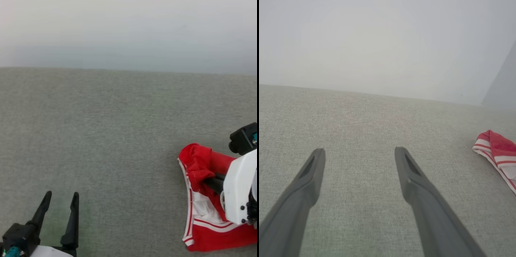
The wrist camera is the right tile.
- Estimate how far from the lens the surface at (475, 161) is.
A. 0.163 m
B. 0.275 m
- B. 0.275 m
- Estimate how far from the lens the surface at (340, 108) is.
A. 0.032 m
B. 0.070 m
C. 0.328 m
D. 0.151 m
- C. 0.328 m
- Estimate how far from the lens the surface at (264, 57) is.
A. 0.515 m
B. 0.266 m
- A. 0.515 m
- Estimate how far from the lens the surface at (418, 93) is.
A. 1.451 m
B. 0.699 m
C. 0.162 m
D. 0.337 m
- B. 0.699 m
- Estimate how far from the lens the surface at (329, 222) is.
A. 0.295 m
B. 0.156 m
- B. 0.156 m
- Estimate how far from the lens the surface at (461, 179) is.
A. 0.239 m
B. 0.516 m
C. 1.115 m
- A. 0.239 m
